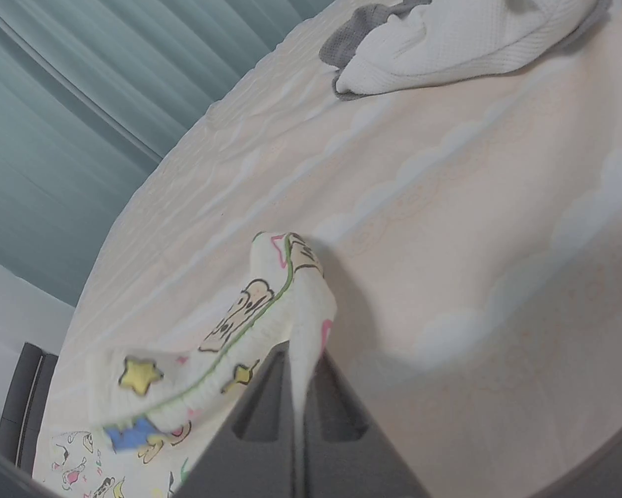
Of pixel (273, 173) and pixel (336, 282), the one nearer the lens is pixel (336, 282).
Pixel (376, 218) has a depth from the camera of 123 mm.
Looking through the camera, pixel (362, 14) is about 166 mm away.
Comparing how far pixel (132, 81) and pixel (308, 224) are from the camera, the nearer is pixel (308, 224).
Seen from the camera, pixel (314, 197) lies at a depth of 162 mm.
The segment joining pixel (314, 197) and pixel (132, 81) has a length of 1268 mm.
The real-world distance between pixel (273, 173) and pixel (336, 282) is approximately 134 mm.
